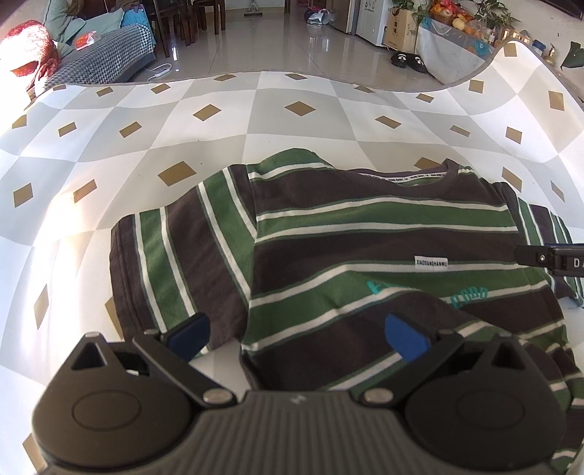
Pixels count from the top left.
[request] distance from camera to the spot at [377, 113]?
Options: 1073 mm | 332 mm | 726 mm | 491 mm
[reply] 491 mm
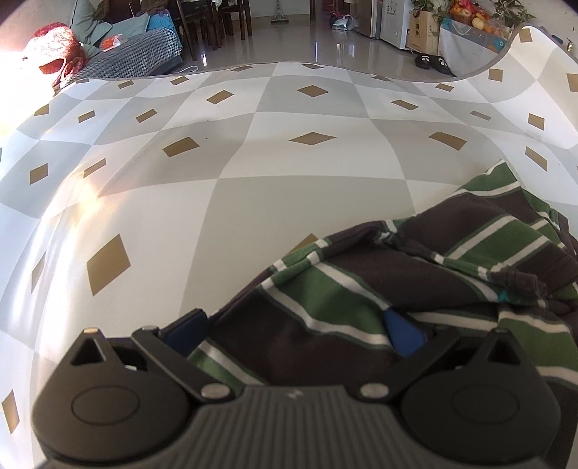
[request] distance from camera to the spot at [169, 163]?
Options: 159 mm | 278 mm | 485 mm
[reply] 278 mm
